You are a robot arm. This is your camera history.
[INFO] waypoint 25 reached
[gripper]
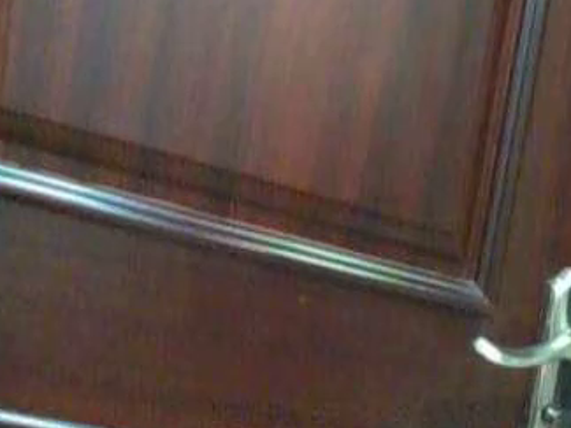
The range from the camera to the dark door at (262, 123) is 18 inches.
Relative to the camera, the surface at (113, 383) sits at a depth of 18 inches.
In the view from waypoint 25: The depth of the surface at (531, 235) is 19 inches.
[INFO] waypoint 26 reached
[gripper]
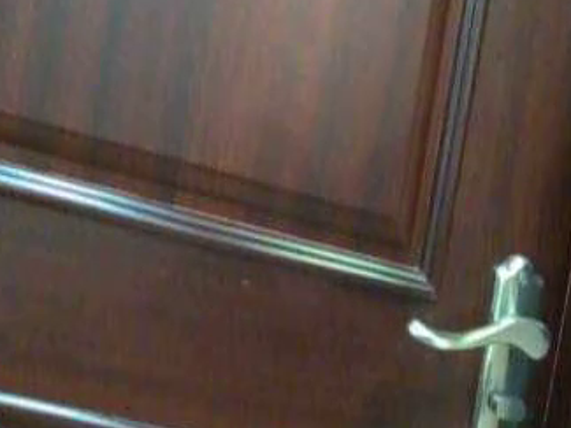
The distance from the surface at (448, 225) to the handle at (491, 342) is 3 inches.
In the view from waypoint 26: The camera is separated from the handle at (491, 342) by 18 inches.
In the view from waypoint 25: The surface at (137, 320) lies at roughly 18 inches from the camera.
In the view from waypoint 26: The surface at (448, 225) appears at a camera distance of 19 inches.
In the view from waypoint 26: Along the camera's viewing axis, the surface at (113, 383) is 19 inches out.
